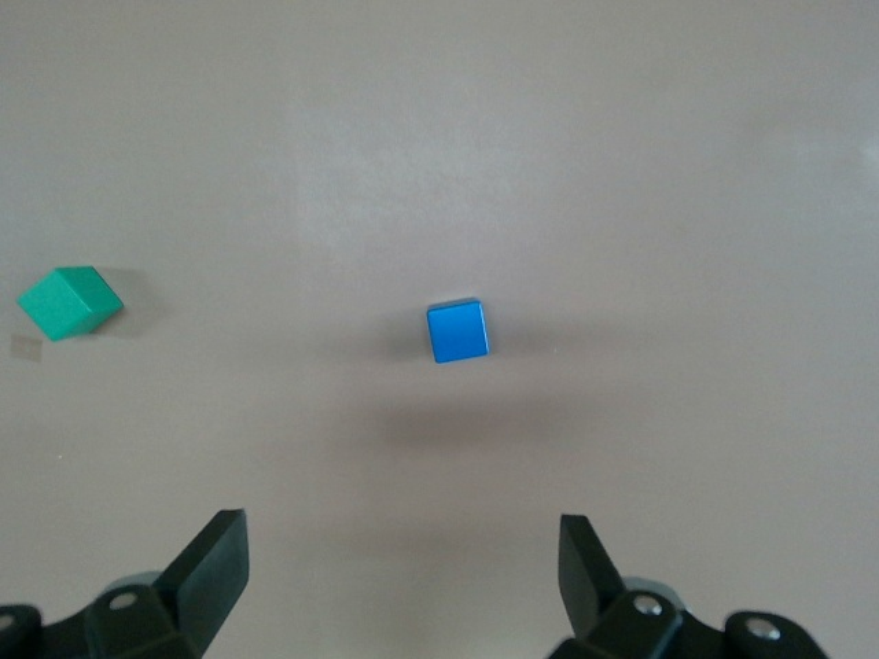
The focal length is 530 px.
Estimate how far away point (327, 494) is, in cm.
55.6
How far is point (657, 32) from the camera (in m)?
0.483
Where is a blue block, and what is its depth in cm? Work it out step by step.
Pixel: (456, 332)
Edges: (453, 301), (463, 360)
Size in pixels = sqrt((463 - 453)**2 + (360 - 301)**2) = 60 px
True size ~ 5.5 cm
Distance = focal length * true size / size in pixels = 530 * 5.5 / 60 = 48.6 cm
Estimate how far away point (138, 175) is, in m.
0.499
